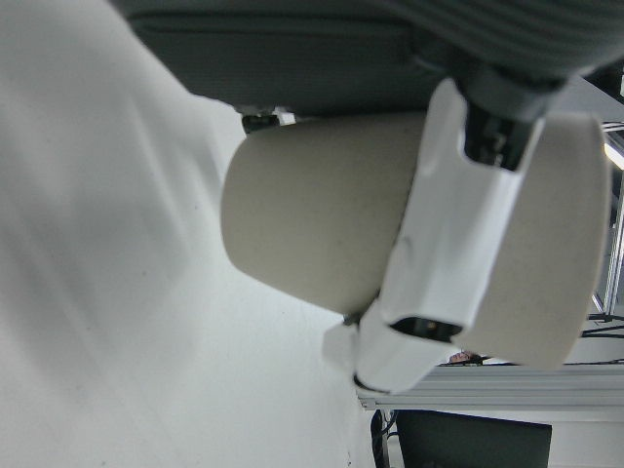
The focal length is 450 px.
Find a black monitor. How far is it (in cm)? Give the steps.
Location: (436, 439)
Edge pixels: (400, 439), (550, 439)
Size in the image = 550 − 400 = 150 px
True size ≈ 32.4 cm
Distance from the camera = focal length × true size / size in the image = 450 × 32.4 / 150 = 97.2 cm
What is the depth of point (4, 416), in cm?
14.2
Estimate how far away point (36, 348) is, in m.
0.156
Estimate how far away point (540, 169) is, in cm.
9.1
